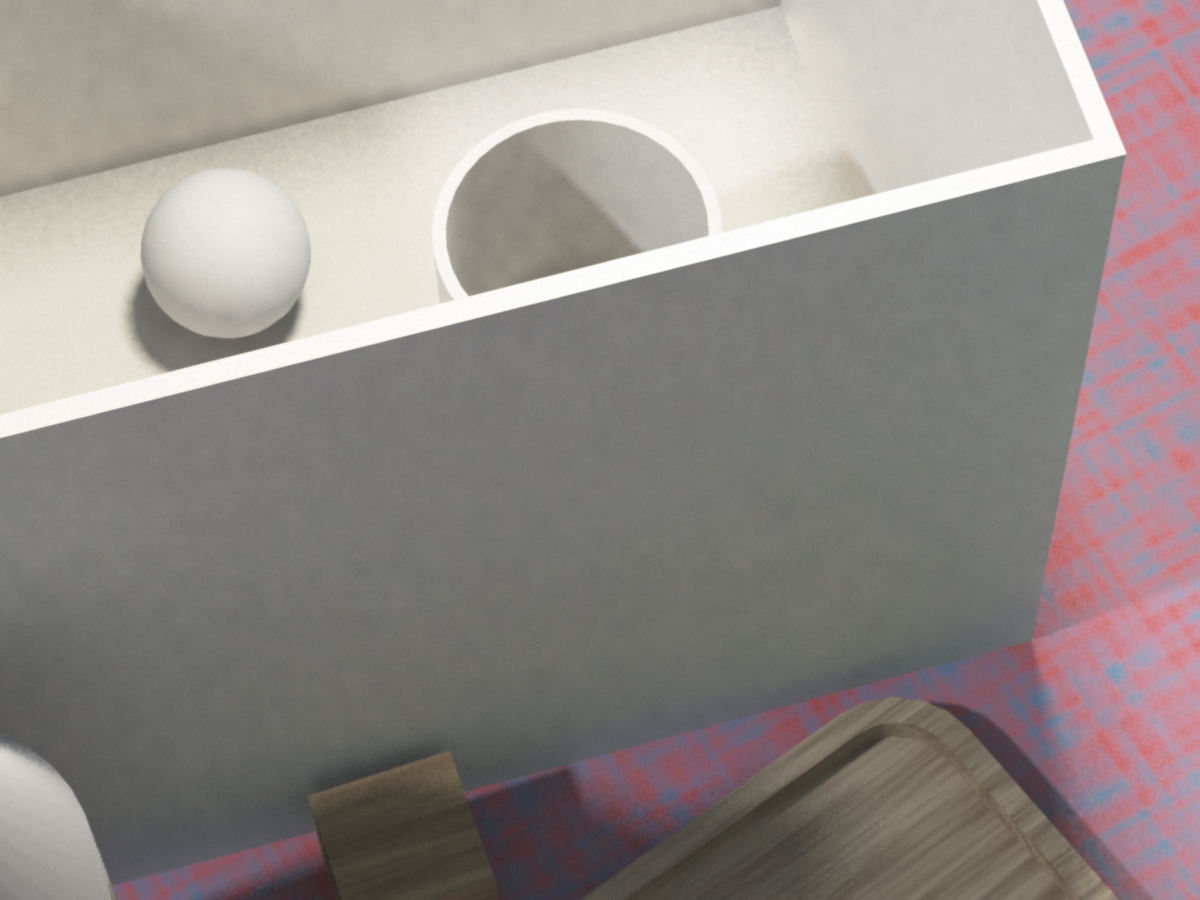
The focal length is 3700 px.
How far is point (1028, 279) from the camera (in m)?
0.745
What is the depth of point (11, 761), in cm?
72.3
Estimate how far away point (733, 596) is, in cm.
83.6
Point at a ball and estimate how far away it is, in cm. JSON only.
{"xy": [225, 252], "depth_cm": 91.3}
